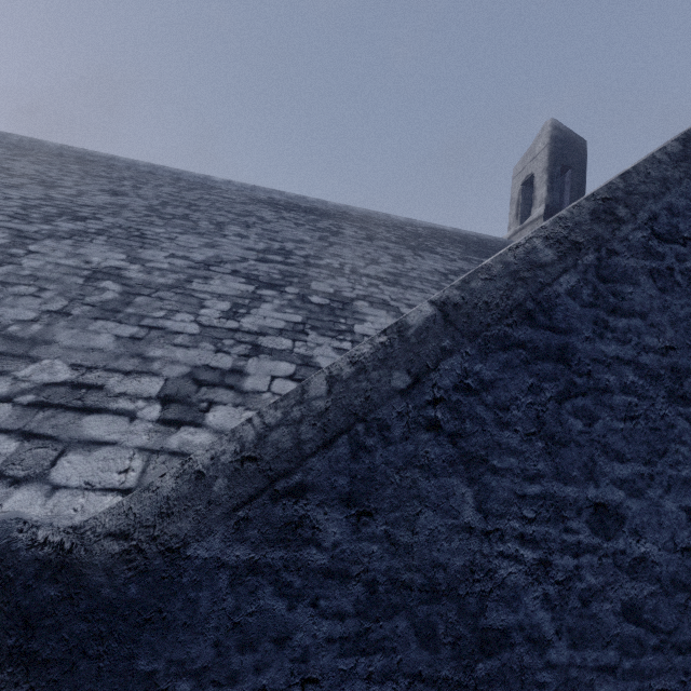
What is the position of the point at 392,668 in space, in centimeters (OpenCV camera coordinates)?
(22, 149, 159)

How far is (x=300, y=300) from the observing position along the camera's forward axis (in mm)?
4449

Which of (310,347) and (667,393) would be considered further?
(310,347)

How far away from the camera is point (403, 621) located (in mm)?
1622

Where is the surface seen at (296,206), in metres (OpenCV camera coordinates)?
(-1.19, -3.36, 8.37)

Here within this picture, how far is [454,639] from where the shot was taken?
5.43ft

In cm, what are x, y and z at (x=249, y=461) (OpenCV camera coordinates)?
(-44, 54, 160)

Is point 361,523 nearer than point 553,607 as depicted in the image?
Yes

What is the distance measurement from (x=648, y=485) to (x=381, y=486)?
158cm

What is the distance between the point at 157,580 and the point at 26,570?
50cm

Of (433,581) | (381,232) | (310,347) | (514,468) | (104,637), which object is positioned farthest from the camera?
(381,232)

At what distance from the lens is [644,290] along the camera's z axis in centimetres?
214

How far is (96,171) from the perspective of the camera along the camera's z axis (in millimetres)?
7695

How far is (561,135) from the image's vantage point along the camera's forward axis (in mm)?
9500

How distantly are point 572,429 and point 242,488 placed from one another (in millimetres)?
1775

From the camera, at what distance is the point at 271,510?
1.57 m

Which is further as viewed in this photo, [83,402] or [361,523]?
[83,402]

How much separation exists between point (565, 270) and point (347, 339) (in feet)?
7.62

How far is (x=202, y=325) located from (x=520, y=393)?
3032 millimetres

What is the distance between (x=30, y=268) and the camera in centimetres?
381

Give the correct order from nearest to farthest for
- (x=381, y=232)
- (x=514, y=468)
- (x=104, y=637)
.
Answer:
1. (x=104, y=637)
2. (x=514, y=468)
3. (x=381, y=232)

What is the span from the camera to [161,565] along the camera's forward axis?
4.75 feet

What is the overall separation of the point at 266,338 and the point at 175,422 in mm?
1325
